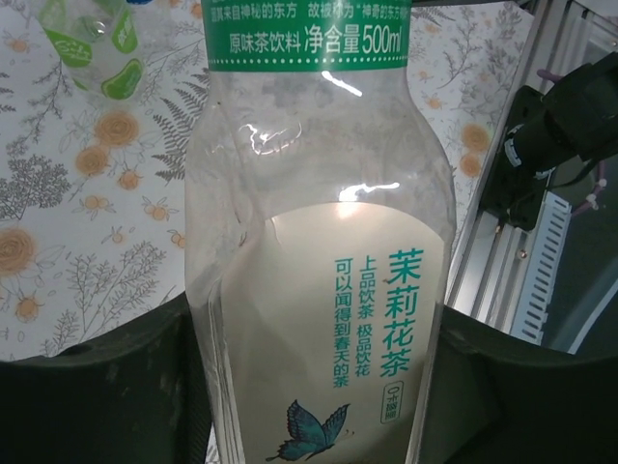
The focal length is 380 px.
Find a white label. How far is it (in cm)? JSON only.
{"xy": [329, 299], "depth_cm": 6.8}
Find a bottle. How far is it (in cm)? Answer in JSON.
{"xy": [321, 198], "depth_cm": 6.4}
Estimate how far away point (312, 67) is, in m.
0.066
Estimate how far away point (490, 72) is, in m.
0.505
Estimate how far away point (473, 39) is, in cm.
51.6
